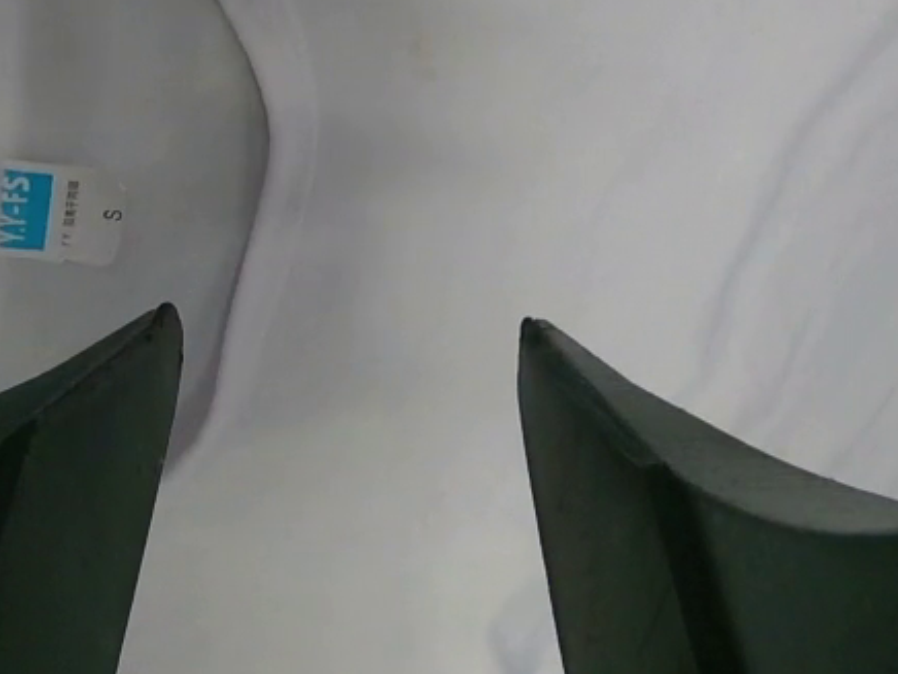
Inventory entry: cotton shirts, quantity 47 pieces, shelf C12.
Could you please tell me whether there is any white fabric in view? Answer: Yes, there is.
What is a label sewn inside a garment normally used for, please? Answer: Showing the brand and size.
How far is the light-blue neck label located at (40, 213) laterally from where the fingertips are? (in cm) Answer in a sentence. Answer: The side-to-side move that centers the gripper on the light-blue neck label located at (40, 213) is 7.2 centimeters to the left.
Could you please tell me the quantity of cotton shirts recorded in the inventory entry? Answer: The recorded quantity is 47 pieces.
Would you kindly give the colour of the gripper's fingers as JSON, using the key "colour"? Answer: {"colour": "black"}
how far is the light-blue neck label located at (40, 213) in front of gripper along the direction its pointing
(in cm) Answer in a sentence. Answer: Measured along the approach axis, the fingertips are short of the light-blue neck label located at (40, 213) by 3.8 centimeters.
